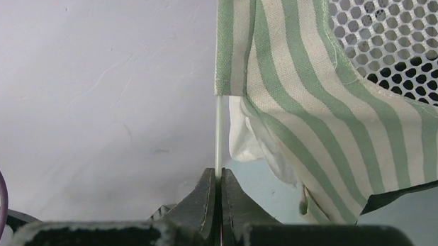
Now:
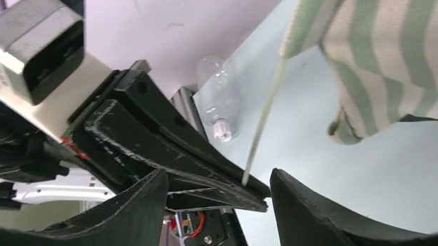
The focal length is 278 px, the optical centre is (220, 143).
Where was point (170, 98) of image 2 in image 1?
[149, 216]
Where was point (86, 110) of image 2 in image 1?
hidden
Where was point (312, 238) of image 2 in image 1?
on the gripper
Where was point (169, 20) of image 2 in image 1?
[157, 147]
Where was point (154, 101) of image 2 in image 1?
hidden
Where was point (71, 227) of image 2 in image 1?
on the gripper
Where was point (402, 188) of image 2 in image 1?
out of view
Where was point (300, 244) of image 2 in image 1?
on the gripper
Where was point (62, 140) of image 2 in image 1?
out of view
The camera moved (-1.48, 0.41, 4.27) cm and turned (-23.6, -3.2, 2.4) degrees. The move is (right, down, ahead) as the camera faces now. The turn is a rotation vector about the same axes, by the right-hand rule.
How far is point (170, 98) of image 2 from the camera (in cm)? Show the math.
In image 1: (149, 216)
Lens distortion: small
Without the rotation = (149, 216) rotated by (23.6, 3.2, -2.4) degrees = (168, 102)
Parallax in y = 102 - 98 = 4 px, too small to triangulate
Estimated depth ≈ 74.6 cm
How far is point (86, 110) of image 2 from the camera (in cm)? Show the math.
In image 1: hidden, so can't triangulate
Estimated depth ≈ 16.8 cm
